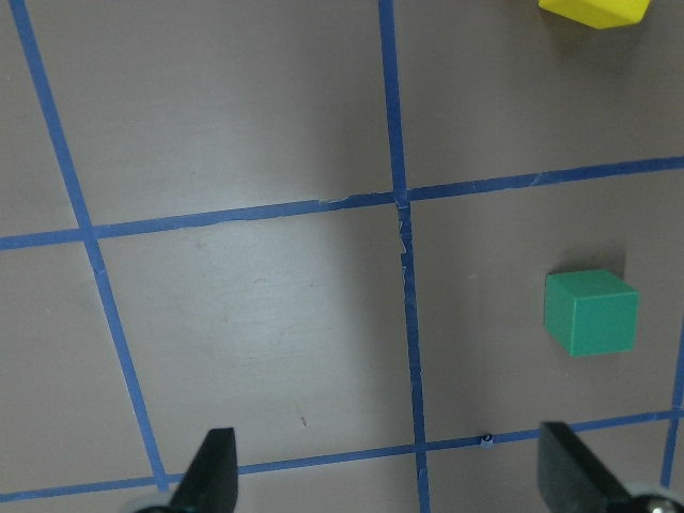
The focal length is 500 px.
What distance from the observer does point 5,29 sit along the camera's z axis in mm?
325

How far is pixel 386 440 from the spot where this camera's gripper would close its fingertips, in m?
0.314

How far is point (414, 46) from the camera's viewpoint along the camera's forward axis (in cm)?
34.2

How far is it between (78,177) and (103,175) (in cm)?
1.8

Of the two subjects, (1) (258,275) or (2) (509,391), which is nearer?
(1) (258,275)

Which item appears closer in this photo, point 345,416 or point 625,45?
point 625,45

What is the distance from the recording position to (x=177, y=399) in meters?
0.427

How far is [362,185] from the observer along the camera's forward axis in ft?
1.222

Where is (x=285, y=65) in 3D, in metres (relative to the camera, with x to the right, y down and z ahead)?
(-0.041, -0.133, 0.342)

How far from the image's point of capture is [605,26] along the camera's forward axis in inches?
12.82

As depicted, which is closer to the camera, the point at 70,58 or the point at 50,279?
the point at 70,58

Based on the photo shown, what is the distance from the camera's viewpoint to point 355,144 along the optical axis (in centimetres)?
36.2

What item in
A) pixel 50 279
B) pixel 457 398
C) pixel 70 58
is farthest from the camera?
pixel 457 398

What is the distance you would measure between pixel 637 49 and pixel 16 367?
0.538m

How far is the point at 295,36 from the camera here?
336 mm

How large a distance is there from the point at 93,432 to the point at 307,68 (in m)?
0.356

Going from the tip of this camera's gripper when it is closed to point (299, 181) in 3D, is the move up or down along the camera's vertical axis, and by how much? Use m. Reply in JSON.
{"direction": "up", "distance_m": 0.115}

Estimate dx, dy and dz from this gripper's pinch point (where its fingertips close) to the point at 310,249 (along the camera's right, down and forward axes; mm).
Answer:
(-39, -64, 227)

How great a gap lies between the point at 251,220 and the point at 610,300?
271 millimetres

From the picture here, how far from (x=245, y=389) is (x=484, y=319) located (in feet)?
0.698

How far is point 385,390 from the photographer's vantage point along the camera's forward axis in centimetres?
43.5

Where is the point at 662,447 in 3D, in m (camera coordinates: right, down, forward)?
(0.304, 0.181, 0.473)

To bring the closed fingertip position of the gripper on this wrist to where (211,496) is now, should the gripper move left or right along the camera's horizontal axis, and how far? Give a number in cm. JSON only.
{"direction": "left", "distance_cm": 4.5}

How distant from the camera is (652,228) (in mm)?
396

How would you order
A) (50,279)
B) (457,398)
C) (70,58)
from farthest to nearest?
1. (457,398)
2. (50,279)
3. (70,58)

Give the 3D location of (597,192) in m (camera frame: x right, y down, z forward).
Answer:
(0.196, -0.051, 0.384)

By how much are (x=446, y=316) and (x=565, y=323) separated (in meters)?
0.091
